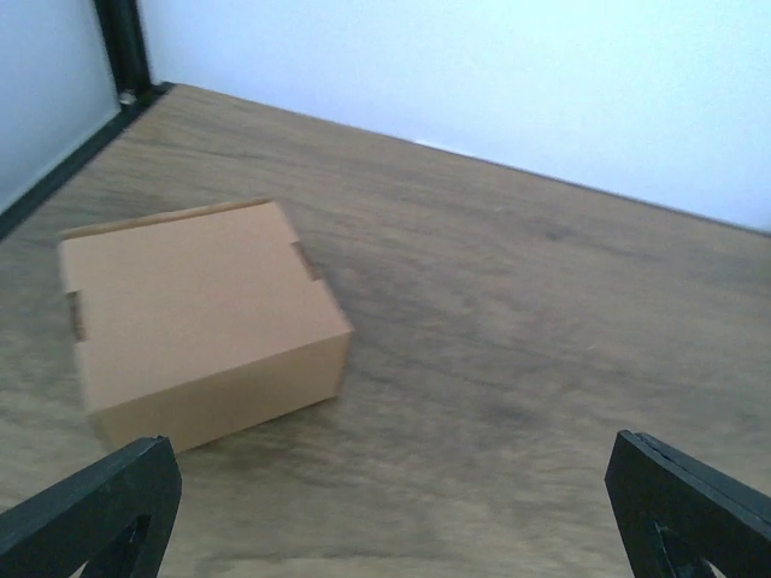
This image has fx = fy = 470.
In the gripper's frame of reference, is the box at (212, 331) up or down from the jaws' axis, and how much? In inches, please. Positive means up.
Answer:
-1.3
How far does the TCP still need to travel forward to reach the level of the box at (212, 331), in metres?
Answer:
0.113
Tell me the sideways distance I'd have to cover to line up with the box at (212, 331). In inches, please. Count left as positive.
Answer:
3.2
